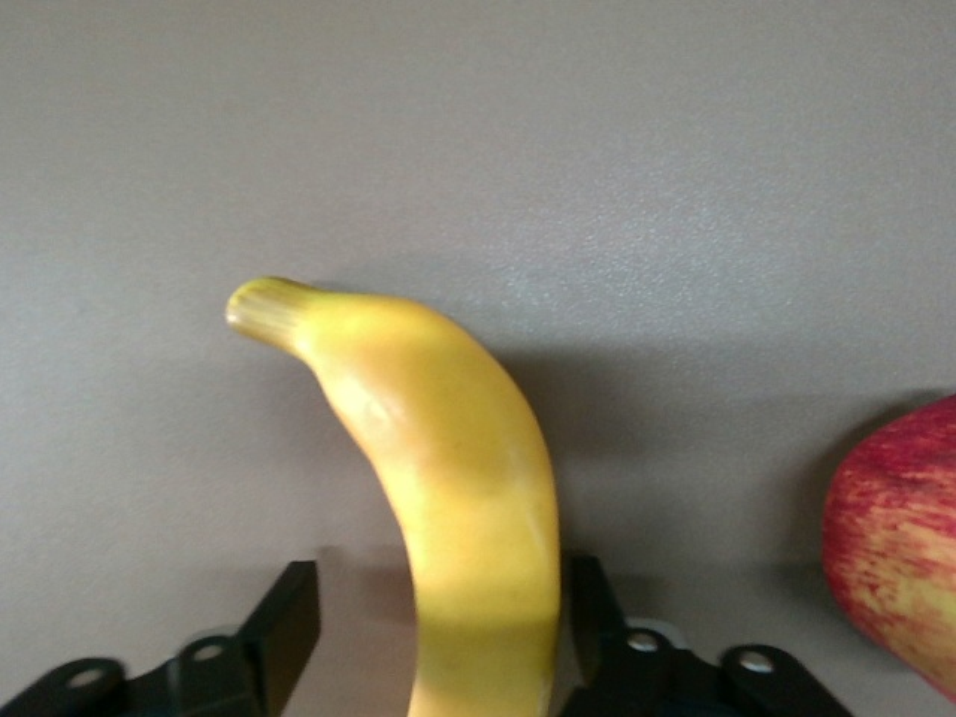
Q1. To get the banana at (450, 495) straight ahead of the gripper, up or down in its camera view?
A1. up

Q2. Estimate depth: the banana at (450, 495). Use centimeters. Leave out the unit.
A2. 11.9

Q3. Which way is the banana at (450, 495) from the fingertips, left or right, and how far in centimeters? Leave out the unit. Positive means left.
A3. -0.4

